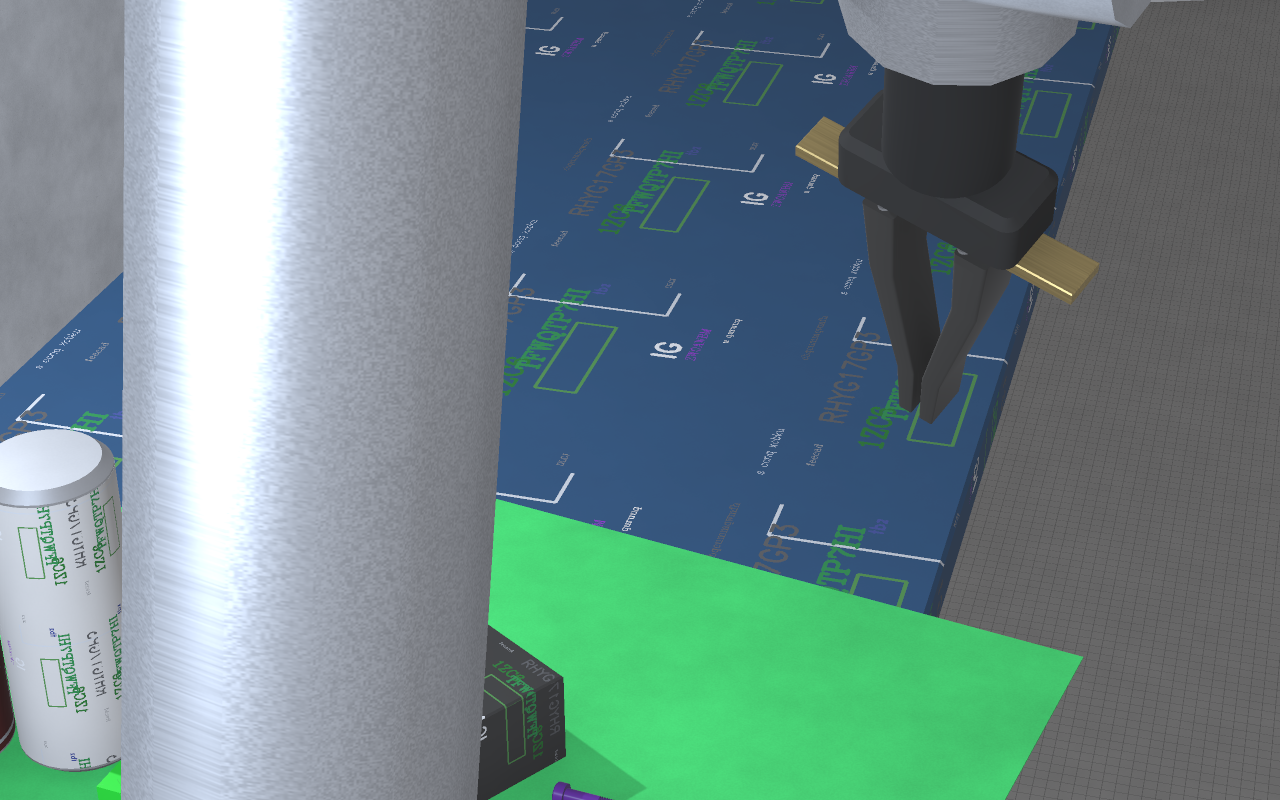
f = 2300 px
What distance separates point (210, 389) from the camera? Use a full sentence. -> Seen from the camera, point (210, 389) lies at a depth of 1.5ft.
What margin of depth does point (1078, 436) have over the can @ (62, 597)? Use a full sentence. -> The offset in depth of point (1078, 436) relative to the can @ (62, 597) is 6.7ft.
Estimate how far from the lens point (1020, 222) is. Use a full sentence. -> In camera coordinates, point (1020, 222) has a depth of 2.6ft.
